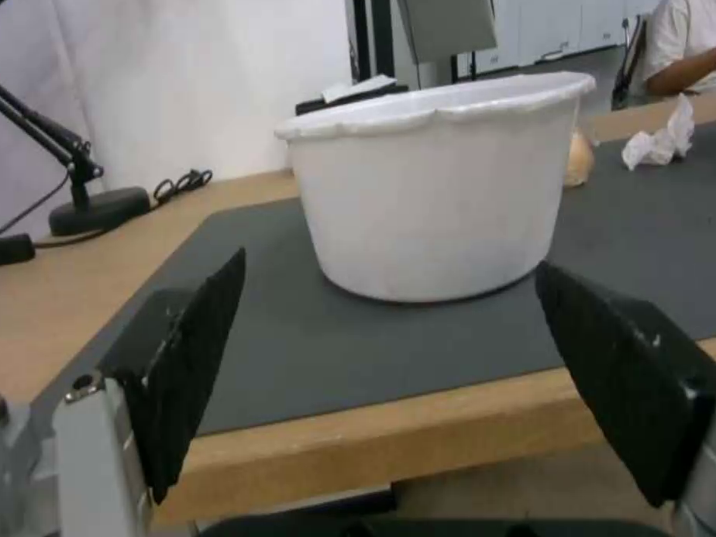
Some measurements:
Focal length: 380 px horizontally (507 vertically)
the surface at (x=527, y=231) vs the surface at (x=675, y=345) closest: The surface at (x=675, y=345)
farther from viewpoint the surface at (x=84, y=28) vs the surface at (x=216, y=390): The surface at (x=84, y=28)
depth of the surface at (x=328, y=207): 24.1 cm
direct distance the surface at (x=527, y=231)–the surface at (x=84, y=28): 87.6 cm
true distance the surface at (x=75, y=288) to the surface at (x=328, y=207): 30.2 cm
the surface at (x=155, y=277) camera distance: 35.7 cm
